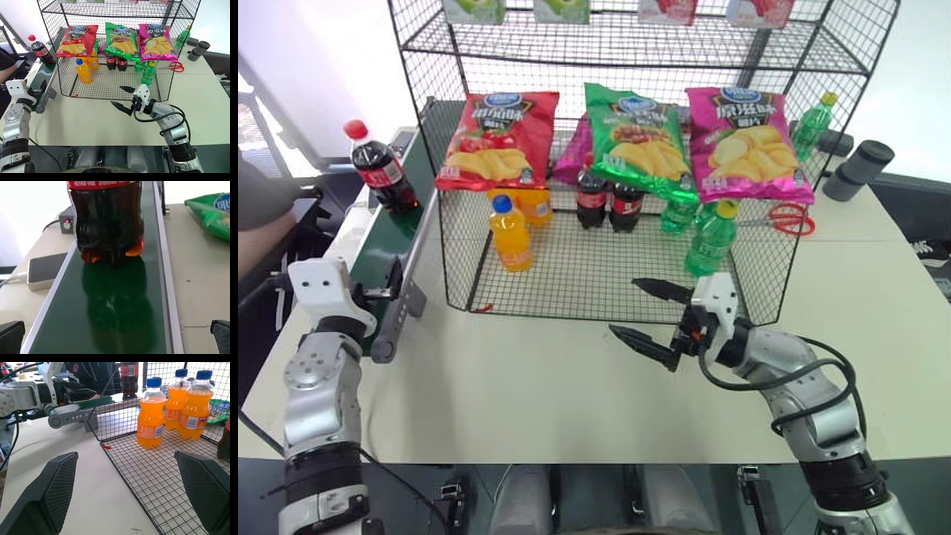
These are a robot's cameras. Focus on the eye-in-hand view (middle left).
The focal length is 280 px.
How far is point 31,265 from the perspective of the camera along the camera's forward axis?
41.4 centimetres

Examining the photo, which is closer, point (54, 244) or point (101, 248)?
point (101, 248)

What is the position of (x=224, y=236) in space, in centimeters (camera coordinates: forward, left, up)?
(40.4, -15.0, 4.1)

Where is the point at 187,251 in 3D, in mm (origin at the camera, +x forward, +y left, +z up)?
(413, -103, 21)

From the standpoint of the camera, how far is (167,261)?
246 mm

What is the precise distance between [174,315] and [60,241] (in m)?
0.37

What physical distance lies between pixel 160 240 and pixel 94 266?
0.08 metres

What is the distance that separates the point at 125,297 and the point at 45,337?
0.216 feet

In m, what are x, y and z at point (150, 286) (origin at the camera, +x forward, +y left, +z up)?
(0.215, -0.026, -0.015)

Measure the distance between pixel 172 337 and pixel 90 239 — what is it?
118mm

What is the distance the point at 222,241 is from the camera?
1.408ft

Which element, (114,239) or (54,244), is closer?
(114,239)

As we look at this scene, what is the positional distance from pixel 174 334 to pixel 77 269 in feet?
0.38

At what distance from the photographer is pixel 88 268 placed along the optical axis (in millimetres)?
248

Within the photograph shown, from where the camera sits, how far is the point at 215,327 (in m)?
0.10

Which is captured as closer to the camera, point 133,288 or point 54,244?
point 133,288

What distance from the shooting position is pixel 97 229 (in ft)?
0.79

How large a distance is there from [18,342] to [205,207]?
429mm

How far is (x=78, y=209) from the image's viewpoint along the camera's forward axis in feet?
0.79

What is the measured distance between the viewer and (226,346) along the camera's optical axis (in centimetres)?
9.3

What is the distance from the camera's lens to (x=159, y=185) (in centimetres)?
49.2
